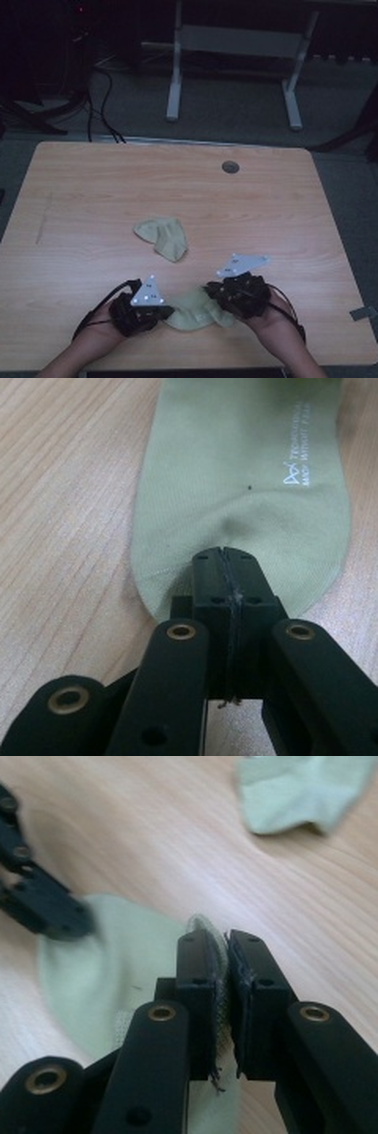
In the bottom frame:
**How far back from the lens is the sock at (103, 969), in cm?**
About 16.9 centimetres.

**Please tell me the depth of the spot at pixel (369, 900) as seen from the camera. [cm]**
Looks like 19.2 centimetres.

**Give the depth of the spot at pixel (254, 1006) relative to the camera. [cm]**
The spot at pixel (254, 1006) sits about 7.8 centimetres away.

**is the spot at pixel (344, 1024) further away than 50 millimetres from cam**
Yes.

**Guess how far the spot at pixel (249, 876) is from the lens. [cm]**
About 19.9 centimetres from the camera.

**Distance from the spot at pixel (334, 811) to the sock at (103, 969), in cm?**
Straight line: 16.6 centimetres.

